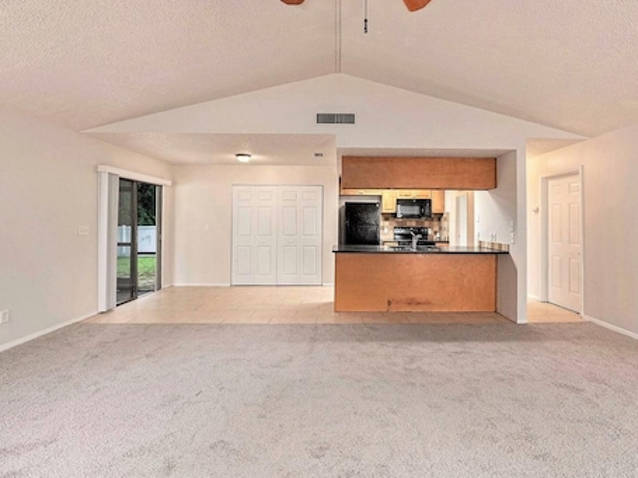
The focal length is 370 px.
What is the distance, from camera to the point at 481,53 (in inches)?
120

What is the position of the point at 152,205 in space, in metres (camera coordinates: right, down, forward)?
(-2.99, -0.63, 6.93)

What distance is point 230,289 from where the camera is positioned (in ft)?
22.7

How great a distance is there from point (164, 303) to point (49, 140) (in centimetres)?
263

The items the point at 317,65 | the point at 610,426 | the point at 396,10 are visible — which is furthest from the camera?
the point at 317,65

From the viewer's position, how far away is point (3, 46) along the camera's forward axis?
273cm

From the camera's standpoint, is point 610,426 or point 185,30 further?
point 185,30

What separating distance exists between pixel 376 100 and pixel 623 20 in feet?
8.29

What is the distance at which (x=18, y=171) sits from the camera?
3830mm

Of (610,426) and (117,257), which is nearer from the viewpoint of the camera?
(610,426)

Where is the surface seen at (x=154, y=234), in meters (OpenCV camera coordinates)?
(-2.92, -0.09, 6.91)

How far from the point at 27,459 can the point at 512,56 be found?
4166 mm

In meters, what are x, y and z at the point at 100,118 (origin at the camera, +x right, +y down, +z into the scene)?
(-2.45, -1.37, 4.30)

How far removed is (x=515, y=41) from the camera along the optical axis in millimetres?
2736

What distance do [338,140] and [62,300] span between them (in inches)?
145

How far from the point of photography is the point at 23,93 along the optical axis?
3.43 metres

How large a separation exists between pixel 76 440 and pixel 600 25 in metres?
4.08

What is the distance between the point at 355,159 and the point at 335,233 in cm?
215

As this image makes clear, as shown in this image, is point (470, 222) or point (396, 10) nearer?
point (396, 10)

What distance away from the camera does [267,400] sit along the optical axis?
2568 millimetres

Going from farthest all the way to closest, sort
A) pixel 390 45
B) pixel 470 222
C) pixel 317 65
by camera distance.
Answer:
1. pixel 470 222
2. pixel 317 65
3. pixel 390 45

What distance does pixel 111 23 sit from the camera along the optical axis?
2.64m

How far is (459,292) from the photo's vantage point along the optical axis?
16.3 feet
